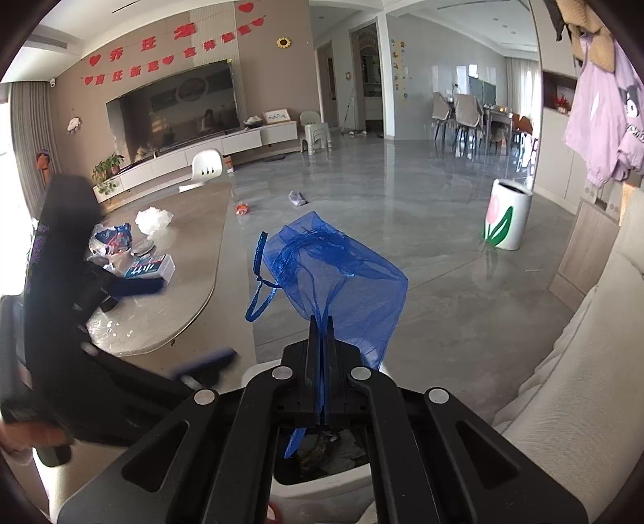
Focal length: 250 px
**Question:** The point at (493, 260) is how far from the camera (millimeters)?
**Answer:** The depth is 903 mm.

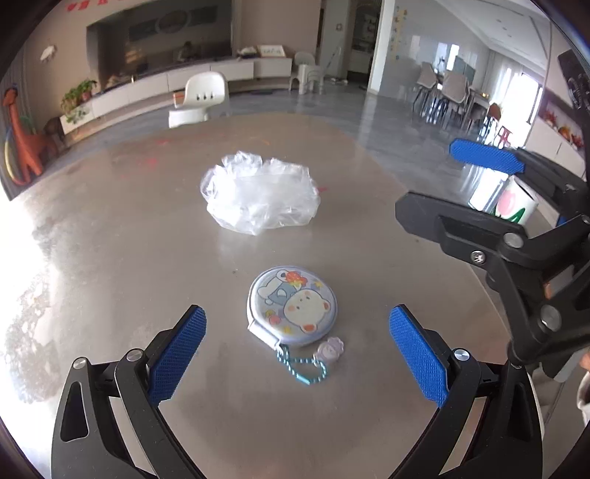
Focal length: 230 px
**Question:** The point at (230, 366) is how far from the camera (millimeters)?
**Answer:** The depth is 117 mm.

